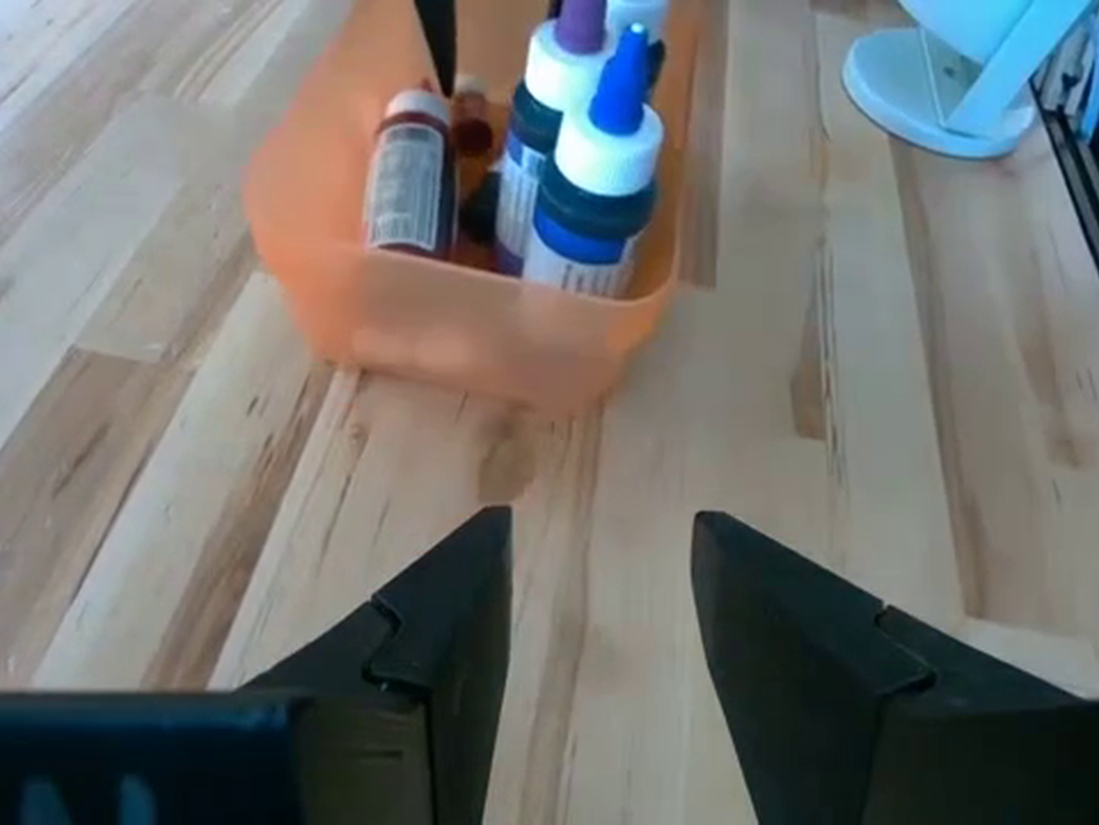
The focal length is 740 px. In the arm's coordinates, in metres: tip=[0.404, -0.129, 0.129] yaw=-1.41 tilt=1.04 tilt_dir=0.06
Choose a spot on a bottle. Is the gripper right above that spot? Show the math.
Bottle: pixel (571, 228)
Going straight down, the gripper lands at: (514, 758)
Offset right in the image: about 0.002 m
Offset up in the image: about 0.123 m
Image right, in the arm's axes = (cos(yaw), sin(yaw)) = (cos(-1.41), sin(-1.41)) = (0.160, -0.987)
Image up, in the arm's axes = (-sin(yaw), cos(yaw)) = (0.987, 0.160)
Move = offset right * image right + offset up * image up = 0.002 * (0.160, -0.987) + 0.123 * (0.987, 0.160) = (0.122, 0.018) m
New position = tip + move = (0.404, -0.129) + (0.122, 0.018) = (0.526, -0.111) m
Distance to move = sqrt(0.122^2 + 0.018^2) = 0.123 m
Lined up (within 0.02 m)? 0.123 >= 0.02, so no
